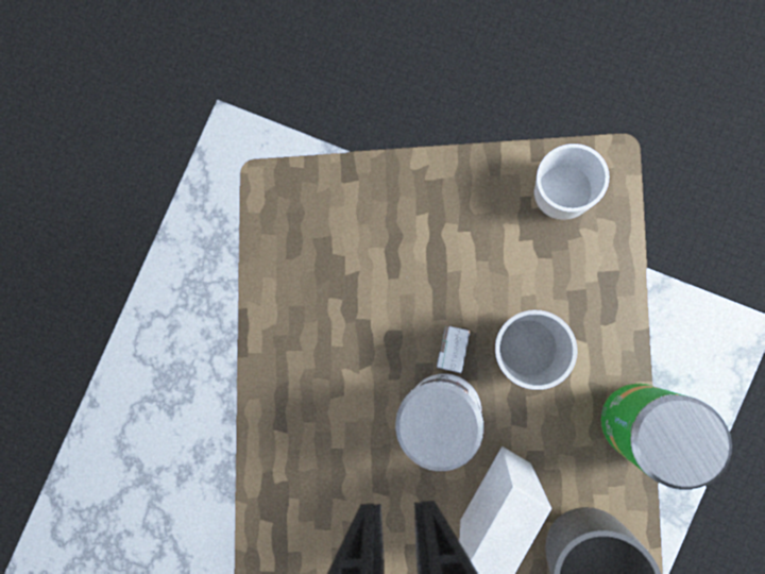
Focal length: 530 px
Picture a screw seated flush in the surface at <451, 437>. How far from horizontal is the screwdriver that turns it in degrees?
Roughly 90 deg

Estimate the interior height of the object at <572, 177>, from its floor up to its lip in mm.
Roughly 48 mm

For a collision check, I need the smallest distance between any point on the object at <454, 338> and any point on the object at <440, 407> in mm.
Roughly 8 mm

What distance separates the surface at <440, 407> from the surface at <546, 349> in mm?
Roughly 152 mm

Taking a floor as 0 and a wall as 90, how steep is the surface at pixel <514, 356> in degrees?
Roughly 0 deg

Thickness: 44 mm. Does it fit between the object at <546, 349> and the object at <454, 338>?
No

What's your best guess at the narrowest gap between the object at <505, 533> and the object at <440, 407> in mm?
Roughly 31 mm

